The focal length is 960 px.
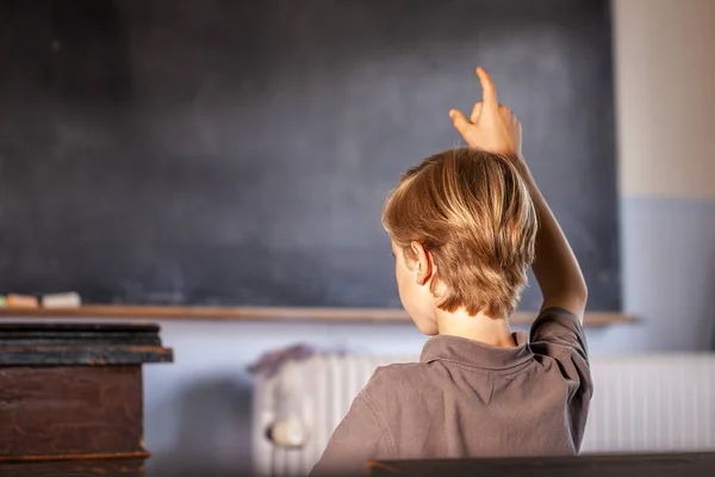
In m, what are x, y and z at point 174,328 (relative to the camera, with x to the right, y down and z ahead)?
(-0.60, 0.29, 3.14)

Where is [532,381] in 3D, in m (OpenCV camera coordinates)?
(0.17, 0.14, 0.96)

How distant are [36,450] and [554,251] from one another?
24.2 inches

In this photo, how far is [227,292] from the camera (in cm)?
321

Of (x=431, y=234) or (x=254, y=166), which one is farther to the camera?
(x=254, y=166)

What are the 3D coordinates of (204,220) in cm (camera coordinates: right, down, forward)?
(-51, -6, 321)

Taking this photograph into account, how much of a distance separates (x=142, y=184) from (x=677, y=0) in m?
2.34

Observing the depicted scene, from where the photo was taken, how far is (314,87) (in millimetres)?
3424

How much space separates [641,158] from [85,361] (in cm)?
323

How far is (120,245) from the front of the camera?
3.07 meters

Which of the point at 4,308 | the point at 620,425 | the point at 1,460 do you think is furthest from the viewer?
the point at 620,425

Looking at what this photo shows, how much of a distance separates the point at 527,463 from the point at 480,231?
0.53m

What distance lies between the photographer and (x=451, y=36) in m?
3.66

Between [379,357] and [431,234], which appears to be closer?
[431,234]

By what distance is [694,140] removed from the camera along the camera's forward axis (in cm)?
396

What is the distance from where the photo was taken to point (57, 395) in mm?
1005

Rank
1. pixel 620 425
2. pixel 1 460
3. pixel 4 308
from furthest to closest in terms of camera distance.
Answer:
1. pixel 620 425
2. pixel 4 308
3. pixel 1 460

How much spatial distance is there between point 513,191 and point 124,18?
2442 mm

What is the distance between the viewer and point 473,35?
3701 mm

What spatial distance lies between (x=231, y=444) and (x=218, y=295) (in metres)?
0.49

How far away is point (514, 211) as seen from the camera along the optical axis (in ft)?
3.29

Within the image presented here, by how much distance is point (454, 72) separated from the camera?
144 inches

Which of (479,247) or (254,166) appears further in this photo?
(254,166)
